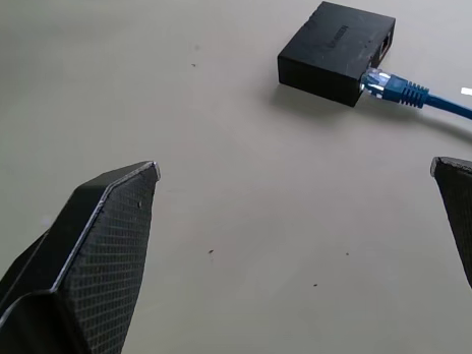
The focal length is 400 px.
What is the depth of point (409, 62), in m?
0.22
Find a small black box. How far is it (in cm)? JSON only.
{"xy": [344, 41], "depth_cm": 20.8}
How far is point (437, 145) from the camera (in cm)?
18.1
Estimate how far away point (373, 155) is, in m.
0.18
